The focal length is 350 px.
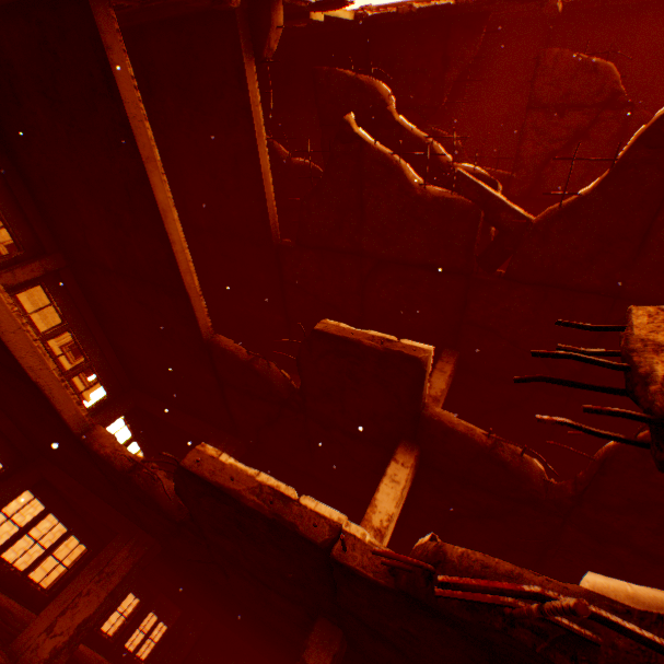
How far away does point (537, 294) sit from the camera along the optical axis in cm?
687

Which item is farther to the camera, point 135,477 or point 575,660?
point 135,477

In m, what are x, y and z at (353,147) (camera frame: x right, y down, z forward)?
(0.44, -3.75, 7.13)

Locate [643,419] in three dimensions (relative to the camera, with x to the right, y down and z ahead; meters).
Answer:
(0.78, 0.22, 0.88)

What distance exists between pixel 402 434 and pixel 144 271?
6482 millimetres

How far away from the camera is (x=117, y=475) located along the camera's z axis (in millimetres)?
6029

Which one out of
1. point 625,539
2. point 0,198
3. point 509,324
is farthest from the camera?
point 0,198

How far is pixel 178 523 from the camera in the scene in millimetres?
5921

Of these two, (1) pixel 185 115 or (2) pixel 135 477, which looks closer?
(2) pixel 135 477

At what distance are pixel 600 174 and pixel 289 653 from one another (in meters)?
14.6

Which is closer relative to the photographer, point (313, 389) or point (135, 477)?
point (135, 477)

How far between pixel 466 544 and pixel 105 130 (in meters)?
10.5

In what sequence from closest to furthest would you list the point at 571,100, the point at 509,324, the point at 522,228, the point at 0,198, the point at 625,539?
the point at 625,539, the point at 522,228, the point at 509,324, the point at 0,198, the point at 571,100

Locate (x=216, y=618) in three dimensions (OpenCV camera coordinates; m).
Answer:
(-3.58, 8.85, 10.75)

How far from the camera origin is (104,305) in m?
9.75

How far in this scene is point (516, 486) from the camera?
18.7ft

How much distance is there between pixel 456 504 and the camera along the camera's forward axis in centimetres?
678

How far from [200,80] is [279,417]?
7945mm

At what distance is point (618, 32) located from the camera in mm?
10457

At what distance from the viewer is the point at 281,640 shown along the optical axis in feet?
23.0

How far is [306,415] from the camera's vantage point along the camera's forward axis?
25.6 feet

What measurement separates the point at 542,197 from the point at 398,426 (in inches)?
365

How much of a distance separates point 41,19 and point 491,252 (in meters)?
8.59
